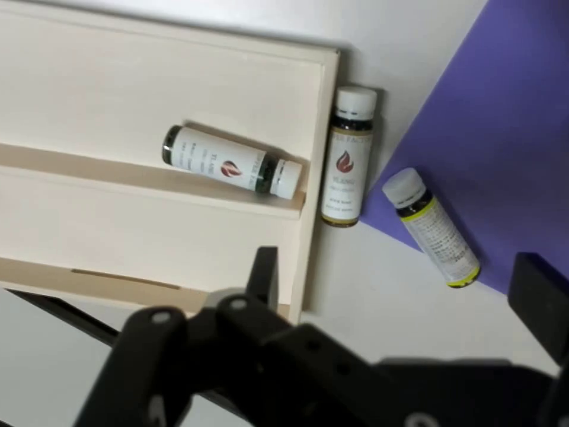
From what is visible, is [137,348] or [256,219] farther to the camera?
[256,219]

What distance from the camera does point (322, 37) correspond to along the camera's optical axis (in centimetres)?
23.1

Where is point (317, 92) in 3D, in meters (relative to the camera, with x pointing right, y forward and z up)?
(0.018, 0.240, 0.067)

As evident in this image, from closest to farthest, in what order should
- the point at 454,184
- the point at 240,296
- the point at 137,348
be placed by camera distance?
the point at 137,348, the point at 240,296, the point at 454,184

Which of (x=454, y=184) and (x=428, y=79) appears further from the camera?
(x=454, y=184)

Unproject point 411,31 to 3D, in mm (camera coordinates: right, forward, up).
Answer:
(66, 222, 95)

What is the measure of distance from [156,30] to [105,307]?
0.691ft

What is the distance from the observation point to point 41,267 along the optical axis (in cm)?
32.3

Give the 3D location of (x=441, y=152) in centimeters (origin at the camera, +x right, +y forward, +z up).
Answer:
(9.1, 24.5, 3.5)

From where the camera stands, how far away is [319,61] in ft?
0.695

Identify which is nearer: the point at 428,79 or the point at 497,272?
the point at 428,79

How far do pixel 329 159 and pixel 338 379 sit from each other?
0.169m

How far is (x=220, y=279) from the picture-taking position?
306 millimetres

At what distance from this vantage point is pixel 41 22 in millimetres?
250

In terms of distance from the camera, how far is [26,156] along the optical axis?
28.0 centimetres

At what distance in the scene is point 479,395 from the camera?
0.276 ft

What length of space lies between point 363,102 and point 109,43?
0.144 meters

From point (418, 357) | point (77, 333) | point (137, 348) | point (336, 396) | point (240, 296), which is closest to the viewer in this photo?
point (336, 396)

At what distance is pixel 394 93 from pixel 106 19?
15.7 cm

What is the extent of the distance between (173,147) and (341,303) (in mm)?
153

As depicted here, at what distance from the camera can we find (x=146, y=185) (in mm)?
263

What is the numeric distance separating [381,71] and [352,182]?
0.204 feet

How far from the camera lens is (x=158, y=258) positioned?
308 millimetres
